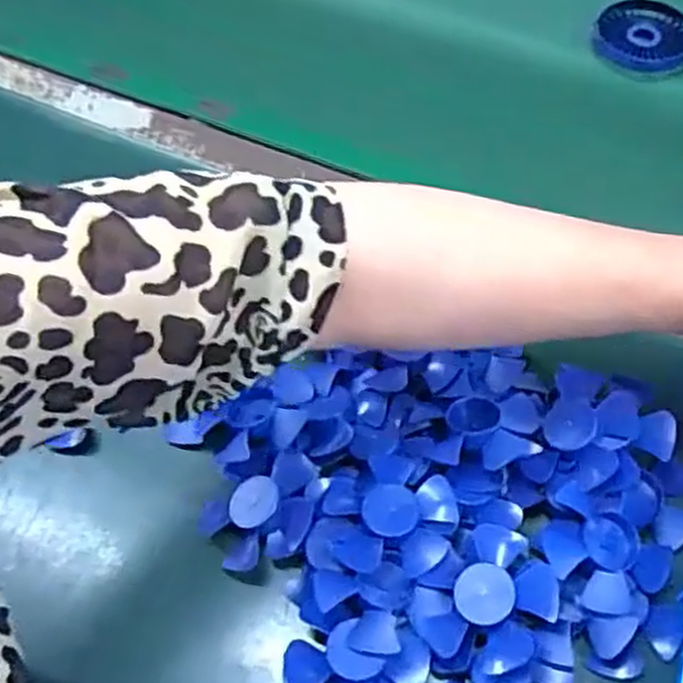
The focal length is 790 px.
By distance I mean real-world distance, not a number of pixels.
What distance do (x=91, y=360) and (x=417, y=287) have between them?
137 mm

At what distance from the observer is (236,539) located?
1.491ft

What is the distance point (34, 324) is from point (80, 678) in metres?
0.239

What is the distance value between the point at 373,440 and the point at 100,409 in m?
0.179

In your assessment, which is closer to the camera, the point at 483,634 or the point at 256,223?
the point at 256,223

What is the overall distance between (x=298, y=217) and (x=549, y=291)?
119 mm

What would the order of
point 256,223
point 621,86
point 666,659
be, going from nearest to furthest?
1. point 256,223
2. point 666,659
3. point 621,86

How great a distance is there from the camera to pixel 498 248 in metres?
0.357

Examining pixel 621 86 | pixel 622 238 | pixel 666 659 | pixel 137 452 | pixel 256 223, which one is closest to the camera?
pixel 256 223

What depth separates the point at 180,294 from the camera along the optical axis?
313 millimetres

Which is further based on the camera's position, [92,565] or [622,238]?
[92,565]

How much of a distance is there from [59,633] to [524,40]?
1.878 ft

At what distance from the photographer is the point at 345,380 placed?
492 millimetres

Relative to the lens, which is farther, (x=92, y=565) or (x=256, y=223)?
(x=92, y=565)

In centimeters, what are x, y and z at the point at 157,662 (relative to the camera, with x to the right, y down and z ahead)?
(-9.9, 17.5, 44.7)

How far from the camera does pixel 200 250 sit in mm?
323

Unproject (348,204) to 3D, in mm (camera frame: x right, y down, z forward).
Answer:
(4, -60, 347)

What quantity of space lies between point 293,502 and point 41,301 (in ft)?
0.687

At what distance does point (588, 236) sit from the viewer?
0.365 metres

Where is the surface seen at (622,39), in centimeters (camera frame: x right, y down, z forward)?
(24.5, -26.4, 66.8)

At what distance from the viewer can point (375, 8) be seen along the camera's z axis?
71.9cm

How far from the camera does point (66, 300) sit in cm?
29.0

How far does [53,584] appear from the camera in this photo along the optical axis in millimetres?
463
